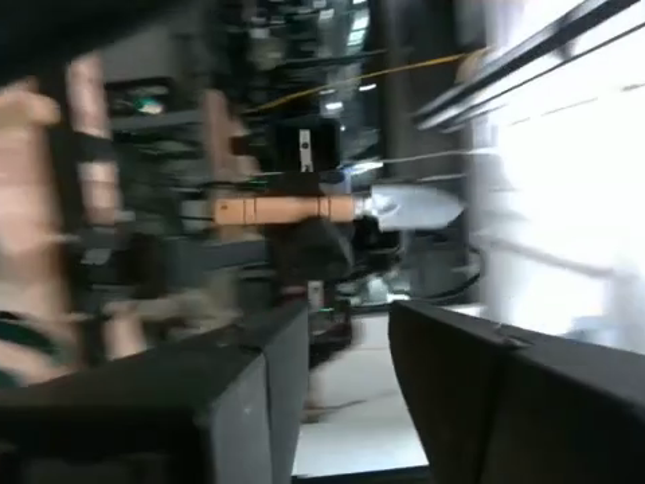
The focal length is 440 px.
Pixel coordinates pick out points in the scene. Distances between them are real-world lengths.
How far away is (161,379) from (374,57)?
4.991m

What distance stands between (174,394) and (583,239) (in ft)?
10.605

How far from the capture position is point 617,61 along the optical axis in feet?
8.036

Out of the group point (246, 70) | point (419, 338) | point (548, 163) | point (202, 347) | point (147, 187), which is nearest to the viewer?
point (202, 347)

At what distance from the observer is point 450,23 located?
4511 mm

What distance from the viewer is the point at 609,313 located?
8.626ft

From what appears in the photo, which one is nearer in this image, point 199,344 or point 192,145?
point 199,344

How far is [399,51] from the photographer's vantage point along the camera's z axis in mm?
4578

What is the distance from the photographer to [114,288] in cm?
59.2

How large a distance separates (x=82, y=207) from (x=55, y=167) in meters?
0.066

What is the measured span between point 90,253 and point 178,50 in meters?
4.114

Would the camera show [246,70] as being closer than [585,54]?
No

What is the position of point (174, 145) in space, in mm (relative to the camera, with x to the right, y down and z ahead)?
(-901, -582, 2613)

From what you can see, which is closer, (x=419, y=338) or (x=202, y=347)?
(x=202, y=347)

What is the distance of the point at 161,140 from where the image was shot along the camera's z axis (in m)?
2.567

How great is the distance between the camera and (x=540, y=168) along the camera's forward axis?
3193 millimetres

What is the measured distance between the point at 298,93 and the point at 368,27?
101.0cm

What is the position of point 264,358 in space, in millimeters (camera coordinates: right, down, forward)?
(-8, 16, 60)

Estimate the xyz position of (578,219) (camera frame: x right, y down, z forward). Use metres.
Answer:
(1.656, -0.143, 2.847)

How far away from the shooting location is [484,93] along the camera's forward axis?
3.026m

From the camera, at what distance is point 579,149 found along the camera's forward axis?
2.797 meters

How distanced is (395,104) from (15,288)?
14.845ft

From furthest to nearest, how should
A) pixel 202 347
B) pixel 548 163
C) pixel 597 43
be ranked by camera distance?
pixel 548 163, pixel 597 43, pixel 202 347
